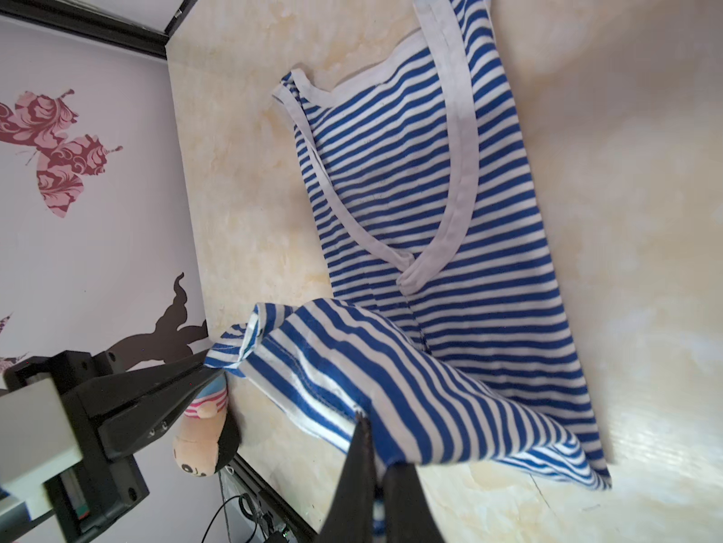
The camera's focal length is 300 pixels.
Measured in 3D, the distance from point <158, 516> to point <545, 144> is 34.2 in.
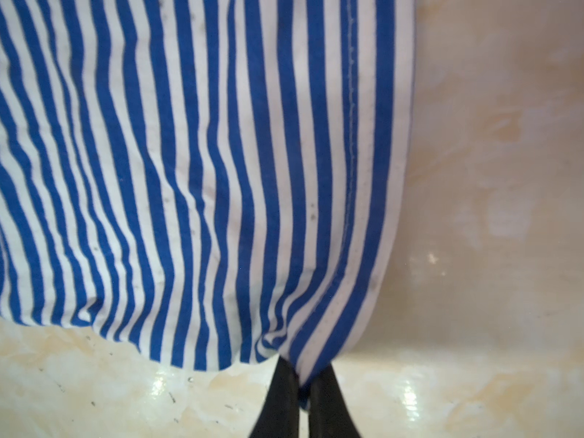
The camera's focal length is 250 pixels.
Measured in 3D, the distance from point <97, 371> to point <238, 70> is 6.0 in.
